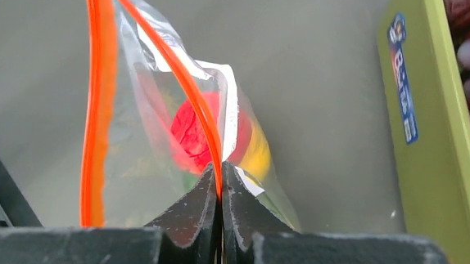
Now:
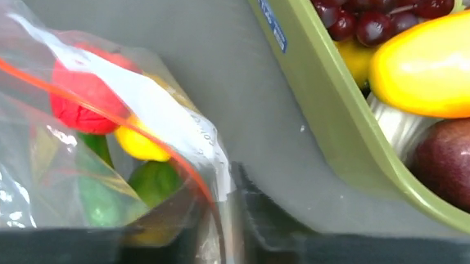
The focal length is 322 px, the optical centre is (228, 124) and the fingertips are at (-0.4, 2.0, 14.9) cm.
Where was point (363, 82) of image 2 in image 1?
out of view
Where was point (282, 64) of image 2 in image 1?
[398, 150]
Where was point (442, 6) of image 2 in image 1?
out of view
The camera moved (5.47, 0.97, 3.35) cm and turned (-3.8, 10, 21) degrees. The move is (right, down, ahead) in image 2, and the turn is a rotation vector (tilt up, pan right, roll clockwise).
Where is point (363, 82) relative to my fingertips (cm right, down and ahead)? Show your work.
In image 1: out of view, so can't triangulate
Depth by eye ≈ 20.5 cm
Right of the camera = (x - centre x) × depth / focal length = (363 - 228) × 20.5 / 322 = 8.6 cm
Down from the camera = (y - centre y) × depth / focal length = (82 - 124) × 20.5 / 322 = -2.7 cm
Offset = (right, down, depth) - fingertips = (8.6, -2.7, 20.5) - (-0.4, 2.0, 14.9) = (9.0, -4.7, 5.6) cm
Would closing now pinch that exact spot? no
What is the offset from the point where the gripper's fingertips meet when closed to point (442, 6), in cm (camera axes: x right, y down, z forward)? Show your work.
In image 1: out of view, so can't triangulate
Depth by eye ≈ 18.2 cm
Right of the camera ≈ 12.3 cm
Down from the camera ≈ -6.8 cm
Offset = (right, down, depth) - fingertips = (12.3, -6.8, 18.2) - (-0.4, 2.0, 14.9) = (12.7, -8.8, 3.3) cm
Would closing now pinch that exact spot? no
